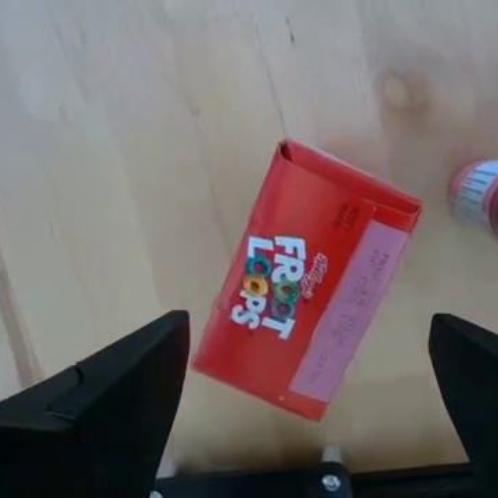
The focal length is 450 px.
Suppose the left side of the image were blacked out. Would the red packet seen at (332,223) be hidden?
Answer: no
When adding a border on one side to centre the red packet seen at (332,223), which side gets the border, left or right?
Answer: right
